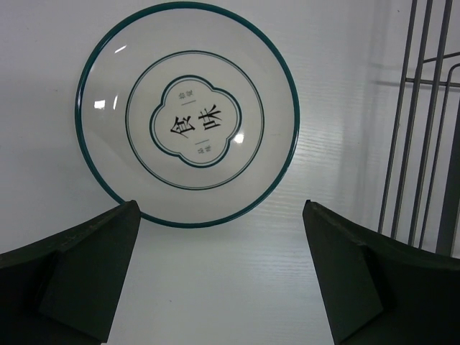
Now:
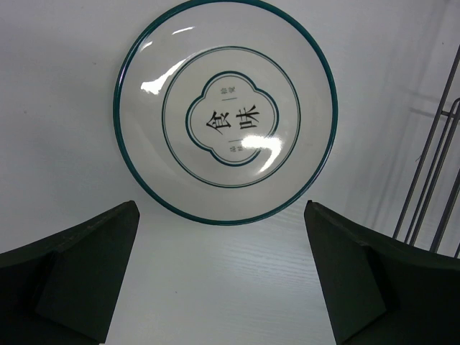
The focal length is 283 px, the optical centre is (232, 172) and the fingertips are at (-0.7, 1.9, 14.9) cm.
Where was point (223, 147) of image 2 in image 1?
[191, 150]
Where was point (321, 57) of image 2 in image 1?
[271, 46]
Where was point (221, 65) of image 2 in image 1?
[174, 71]
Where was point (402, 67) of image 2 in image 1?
[359, 41]
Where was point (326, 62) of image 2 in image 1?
[276, 50]
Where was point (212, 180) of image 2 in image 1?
[186, 185]
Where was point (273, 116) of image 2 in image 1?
[235, 112]
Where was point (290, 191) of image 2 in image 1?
[265, 183]
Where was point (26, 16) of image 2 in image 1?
out of view
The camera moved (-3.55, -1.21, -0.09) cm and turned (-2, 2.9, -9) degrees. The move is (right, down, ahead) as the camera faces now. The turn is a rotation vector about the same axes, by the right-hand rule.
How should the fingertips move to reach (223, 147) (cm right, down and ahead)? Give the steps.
Match in image 1: (191, 150)
Lens distortion: small
Corrected for the turn = (191, 150) rotated by (2, -2.9, 9) degrees = (181, 132)
Disparity in x = 181 - 223 = -42 px
Pixels from centre = 181 - 232 = -51 px
Depth = (focal length × move right - pixels from centre × move ahead) / disparity = (283 × (-3.55) - (-51) × (-0.09)) / (-42) = (-1004.65 - 4.59) / (-42) = -1009.24 / (-42) = 24.0 cm
Right of the camera = (x - centre x) × depth / focal length = (223 - 232) × 24.0 / 283 = -0.8 cm
Down from the camera = (y - centre y) × depth / focal length = (147 - 172) × 24.0 / 283 = -2.1 cm
Offset = (right, down, depth) - fingertips = (-0.8, -2.1, 24.0) - (-0.7, 1.9, 14.9) = (-0.1, -4.0, 9.1) cm
If I closed now, would that point be between the fingertips? no
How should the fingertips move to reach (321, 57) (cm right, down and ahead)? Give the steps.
Match in image 1: (271, 46)
Lens distortion: small
Corrected for the turn = (271, 46) rotated by (2, -2.9, 9) degrees = (277, 42)
Disparity in x = 277 - 321 = -44 px
Pixels from centre = 277 - 232 = 45 px
Depth = (focal length × move right - pixels from centre × move ahead) / disparity = (283 × (-3.55) - 45 × (-0.09)) / (-44) = (-1004.65 - (-4.05)) / (-44) = -1000.6 / (-44) = 22.7 cm
Right of the camera = (x - centre x) × depth / focal length = (321 - 232) × 22.7 / 283 = 7.1 cm
Down from the camera = (y - centre y) × depth / focal length = (57 - 172) × 22.7 / 283 = -9.2 cm
Offset = (right, down, depth) - fingertips = (7.1, -9.2, 22.7) - (-0.7, 1.9, 14.9) = (7.8, -11.1, 7.8) cm
If I closed now, would that point be between the fingertips? no
